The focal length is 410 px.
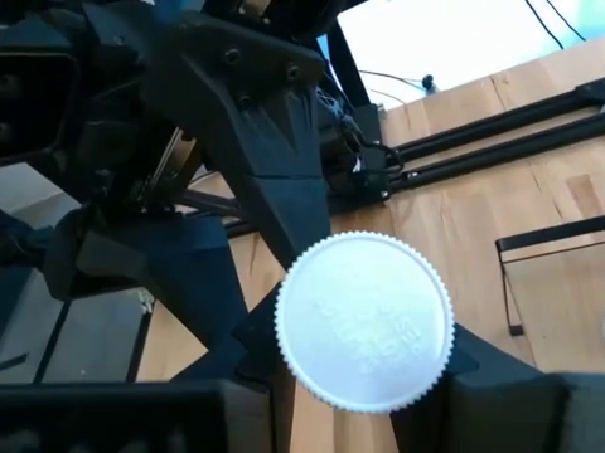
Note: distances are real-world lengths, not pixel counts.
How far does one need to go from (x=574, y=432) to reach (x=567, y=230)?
290 millimetres

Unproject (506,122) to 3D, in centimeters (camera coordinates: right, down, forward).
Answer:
(28.2, -14.4, 56.3)

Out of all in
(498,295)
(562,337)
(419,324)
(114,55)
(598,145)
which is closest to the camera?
(419,324)

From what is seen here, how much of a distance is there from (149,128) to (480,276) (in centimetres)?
42.8

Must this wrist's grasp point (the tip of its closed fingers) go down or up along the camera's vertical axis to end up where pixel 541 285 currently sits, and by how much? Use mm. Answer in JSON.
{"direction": "down", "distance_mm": 25}

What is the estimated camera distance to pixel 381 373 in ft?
0.198

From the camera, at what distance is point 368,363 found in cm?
6.1

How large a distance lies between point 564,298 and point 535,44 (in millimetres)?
1923

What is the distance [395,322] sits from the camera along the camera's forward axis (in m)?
0.063

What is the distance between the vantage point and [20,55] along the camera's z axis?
0.374 ft

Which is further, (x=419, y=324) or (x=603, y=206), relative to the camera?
(x=603, y=206)

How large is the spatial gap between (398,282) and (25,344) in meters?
2.620

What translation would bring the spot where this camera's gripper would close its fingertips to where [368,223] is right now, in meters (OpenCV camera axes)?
(0.086, -0.023, 0.481)

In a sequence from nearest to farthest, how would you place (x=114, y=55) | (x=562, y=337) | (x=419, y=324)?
(x=419, y=324) → (x=114, y=55) → (x=562, y=337)

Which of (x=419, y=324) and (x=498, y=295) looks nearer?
(x=419, y=324)

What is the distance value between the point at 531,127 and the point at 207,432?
625 mm

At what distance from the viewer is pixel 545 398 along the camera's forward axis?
4.1 cm

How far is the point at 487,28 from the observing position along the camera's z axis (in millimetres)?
1984

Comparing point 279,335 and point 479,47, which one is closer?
point 279,335

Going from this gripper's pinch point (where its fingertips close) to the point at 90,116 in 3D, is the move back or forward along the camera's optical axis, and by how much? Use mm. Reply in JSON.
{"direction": "forward", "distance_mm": 32}

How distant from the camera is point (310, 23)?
136mm

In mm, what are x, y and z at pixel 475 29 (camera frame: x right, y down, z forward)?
(862, -981, 2018)

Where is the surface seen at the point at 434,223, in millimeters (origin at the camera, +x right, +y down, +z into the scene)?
(175, -4, 543)

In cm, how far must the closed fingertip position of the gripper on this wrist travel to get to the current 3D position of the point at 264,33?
9.5

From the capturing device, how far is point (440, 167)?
575 millimetres

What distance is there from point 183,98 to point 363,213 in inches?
18.90

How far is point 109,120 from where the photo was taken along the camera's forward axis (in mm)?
146
